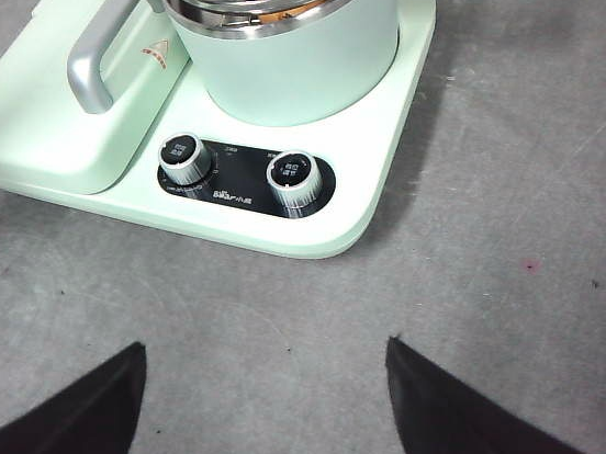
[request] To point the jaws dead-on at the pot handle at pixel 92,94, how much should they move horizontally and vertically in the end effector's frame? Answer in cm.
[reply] It's 12.2 centimetres left and 4.0 centimetres up in the gripper's frame.
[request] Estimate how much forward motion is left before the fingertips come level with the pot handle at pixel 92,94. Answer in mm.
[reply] Still 264 millimetres.
